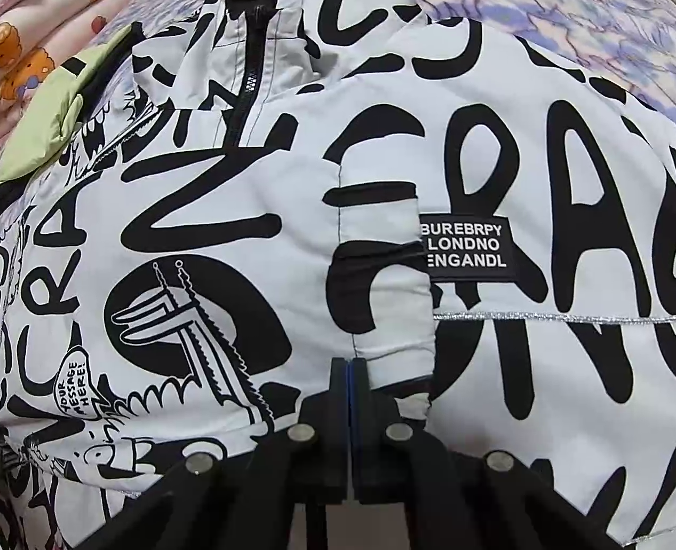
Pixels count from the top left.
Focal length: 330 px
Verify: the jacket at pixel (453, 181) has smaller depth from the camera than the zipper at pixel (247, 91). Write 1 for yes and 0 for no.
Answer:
1
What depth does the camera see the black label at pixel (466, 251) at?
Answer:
Depth: 12.5 cm.
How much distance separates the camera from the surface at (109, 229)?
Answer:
Its depth is about 16.5 cm.
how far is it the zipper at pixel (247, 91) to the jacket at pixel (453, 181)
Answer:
roughly 14.3 cm
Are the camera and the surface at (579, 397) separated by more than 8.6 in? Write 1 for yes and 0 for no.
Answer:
0
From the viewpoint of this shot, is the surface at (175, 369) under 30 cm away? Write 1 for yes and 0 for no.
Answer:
1
